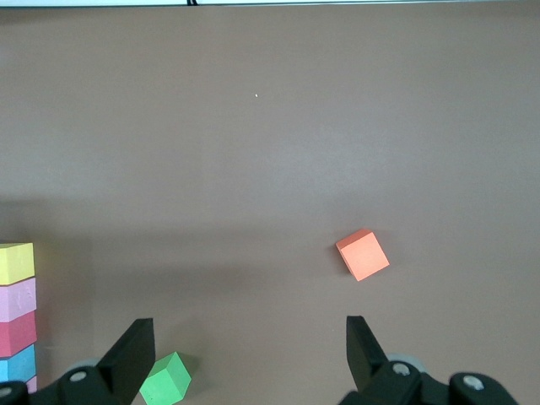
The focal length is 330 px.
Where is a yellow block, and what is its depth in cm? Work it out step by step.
Pixel: (15, 255)
Edges: (17, 244), (17, 281)
Apparent size = 281 - 244 = 37 px
Real size ≈ 6.5 cm
Depth = focal length · real size / apparent size = 330 · 6.5 / 37 = 58.0 cm
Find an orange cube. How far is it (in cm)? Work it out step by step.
Pixel: (360, 251)
Edges: (345, 263), (379, 245)
Apparent size = √((379 - 345)² + (263 - 245)²) = 38 px
Real size ≈ 6.3 cm
Depth = focal length · real size / apparent size = 330 · 6.3 / 38 = 54.7 cm
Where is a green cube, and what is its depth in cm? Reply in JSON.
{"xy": [167, 381], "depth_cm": 55.1}
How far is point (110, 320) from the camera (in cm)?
60.9
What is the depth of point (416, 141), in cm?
58.4
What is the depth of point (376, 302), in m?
0.600
